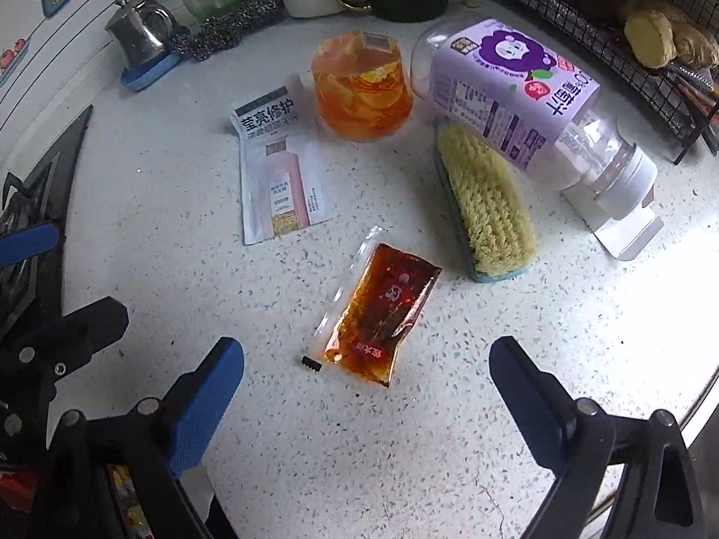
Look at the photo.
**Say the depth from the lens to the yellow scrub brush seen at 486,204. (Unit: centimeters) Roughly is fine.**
Estimated at 15 cm.

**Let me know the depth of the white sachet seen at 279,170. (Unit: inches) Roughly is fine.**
About 8 in.

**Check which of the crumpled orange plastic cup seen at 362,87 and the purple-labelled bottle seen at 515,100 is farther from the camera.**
The crumpled orange plastic cup lies farther out.

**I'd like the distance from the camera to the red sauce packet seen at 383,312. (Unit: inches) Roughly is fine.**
That's 6 in.

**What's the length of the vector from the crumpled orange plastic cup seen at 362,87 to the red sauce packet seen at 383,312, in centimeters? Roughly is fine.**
Best guess: 12 cm.

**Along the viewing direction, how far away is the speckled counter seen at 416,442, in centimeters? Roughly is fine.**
13 cm or so.

